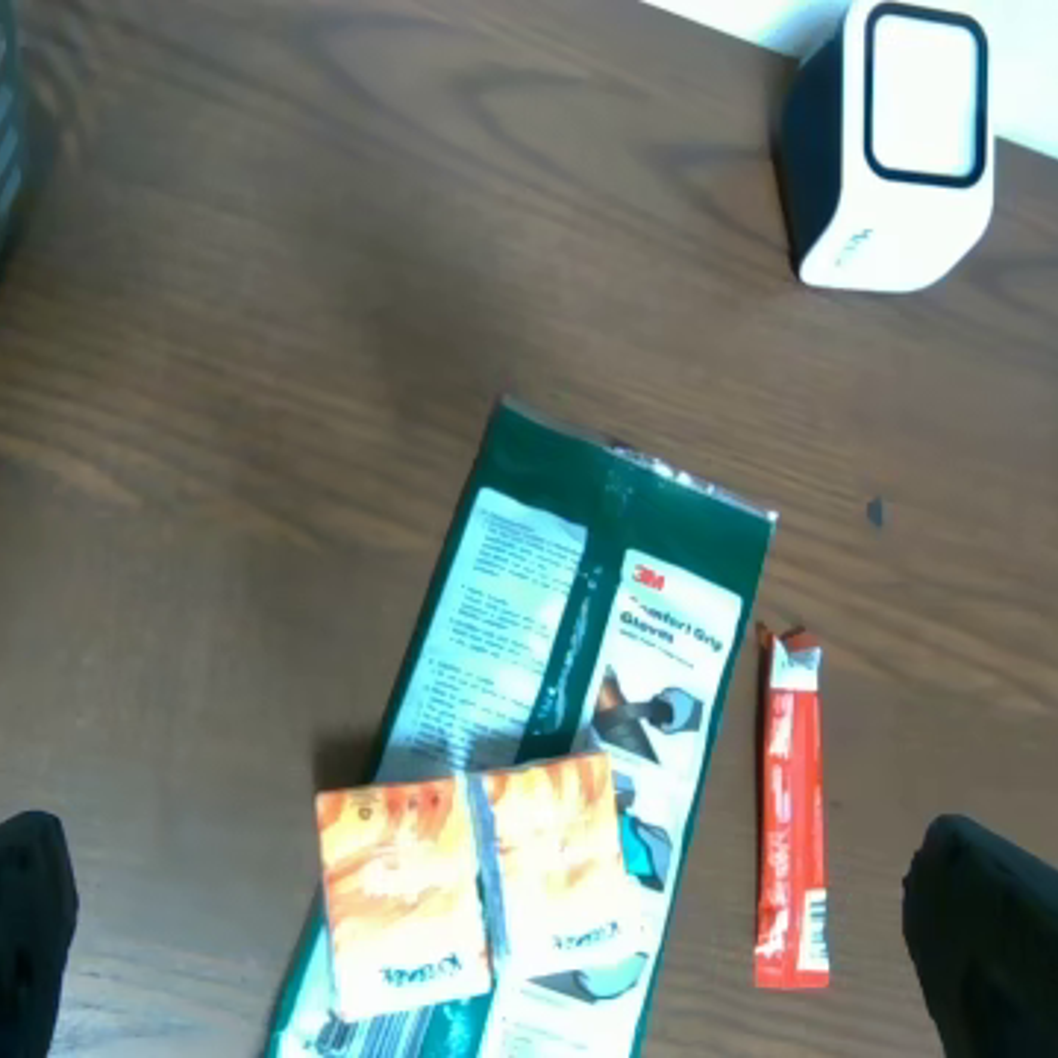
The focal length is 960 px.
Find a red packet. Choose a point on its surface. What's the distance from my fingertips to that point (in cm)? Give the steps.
Where the fingertips would meet: pixel (475, 869), depth ≈ 9.5 cm
Red packet: pixel (792, 871), depth ≈ 39.9 cm
Ahead = object depth - fingertip depth = 39.9 - 9.5 = 30.4 cm
Right of the fingertips ≈ 13.0 cm
Down from the fingertips ≈ 10.9 cm
Distance = √(ahead² + right² + down²) = √(30.4² + 13.0² + 10.9²) = 34.8 cm
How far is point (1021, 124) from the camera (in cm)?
56.9
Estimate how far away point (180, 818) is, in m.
0.355
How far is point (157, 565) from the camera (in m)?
0.379
